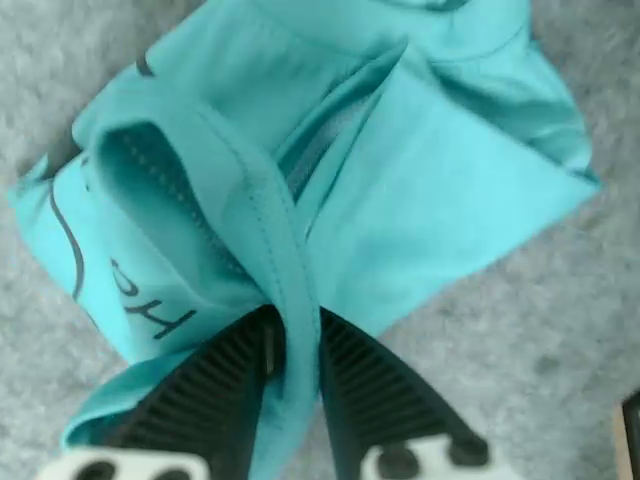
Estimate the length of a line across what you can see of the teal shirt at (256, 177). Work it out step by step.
Real size: about 12.9 cm
Opposite edges: (147, 55), (387, 325)
Apparent size = sqrt((387 - 147)^2 + (325 - 55)^2) = 361 px
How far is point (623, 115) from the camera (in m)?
0.170
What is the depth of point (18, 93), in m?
0.170
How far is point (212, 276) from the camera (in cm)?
14.0
